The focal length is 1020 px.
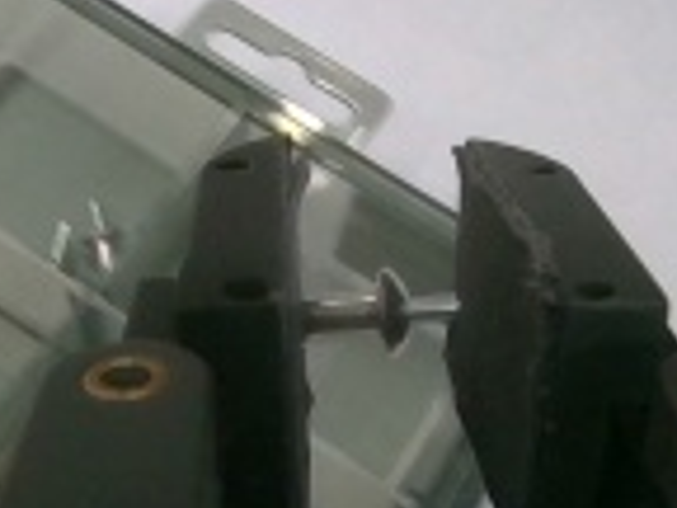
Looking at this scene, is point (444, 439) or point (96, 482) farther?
point (444, 439)

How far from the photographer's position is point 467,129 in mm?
241

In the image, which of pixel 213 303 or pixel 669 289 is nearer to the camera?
pixel 213 303

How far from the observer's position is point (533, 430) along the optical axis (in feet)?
0.295

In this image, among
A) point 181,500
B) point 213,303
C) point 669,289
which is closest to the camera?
point 181,500

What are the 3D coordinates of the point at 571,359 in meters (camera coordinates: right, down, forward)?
(0.020, 0.009, 0.087)

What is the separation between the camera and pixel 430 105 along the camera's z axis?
243mm

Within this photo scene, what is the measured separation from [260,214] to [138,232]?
0.382 ft

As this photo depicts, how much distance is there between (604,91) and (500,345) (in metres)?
0.166

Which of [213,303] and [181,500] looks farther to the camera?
[213,303]

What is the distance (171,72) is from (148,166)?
1.34 inches

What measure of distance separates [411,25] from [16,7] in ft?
0.304

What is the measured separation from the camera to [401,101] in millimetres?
242

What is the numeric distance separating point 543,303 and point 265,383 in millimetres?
25

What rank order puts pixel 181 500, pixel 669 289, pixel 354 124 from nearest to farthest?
pixel 181 500 → pixel 354 124 → pixel 669 289

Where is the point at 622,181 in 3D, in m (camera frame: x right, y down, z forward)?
(0.067, -0.017, 0.242)

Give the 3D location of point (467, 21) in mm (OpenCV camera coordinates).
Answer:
(32, -57, 255)

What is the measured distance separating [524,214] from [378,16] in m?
0.158

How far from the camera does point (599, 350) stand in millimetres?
87

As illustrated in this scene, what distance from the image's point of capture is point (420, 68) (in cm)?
24.7

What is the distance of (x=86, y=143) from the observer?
223 mm

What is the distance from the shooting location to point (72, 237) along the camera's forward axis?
0.700 feet

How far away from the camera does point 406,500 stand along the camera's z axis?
160 mm
